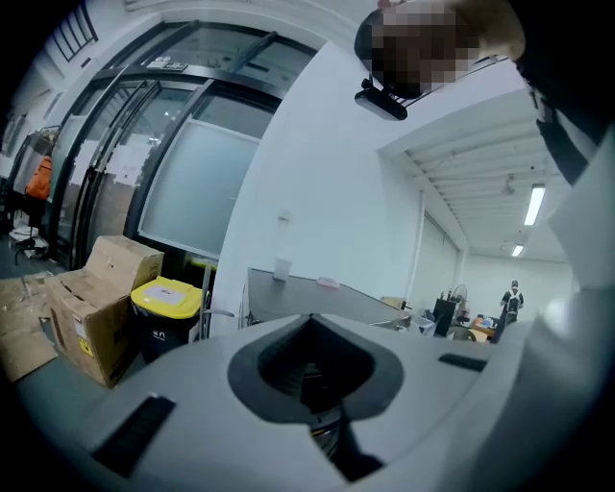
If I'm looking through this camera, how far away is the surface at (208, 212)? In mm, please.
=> ~1048 mm.
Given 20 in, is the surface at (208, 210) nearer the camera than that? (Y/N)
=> N.
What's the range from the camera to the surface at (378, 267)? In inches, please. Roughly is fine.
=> ~57 in.
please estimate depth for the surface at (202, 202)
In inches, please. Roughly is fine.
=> ~40 in.
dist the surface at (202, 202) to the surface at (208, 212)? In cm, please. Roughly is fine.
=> ~10 cm.
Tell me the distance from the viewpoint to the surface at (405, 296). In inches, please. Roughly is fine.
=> ~68 in.
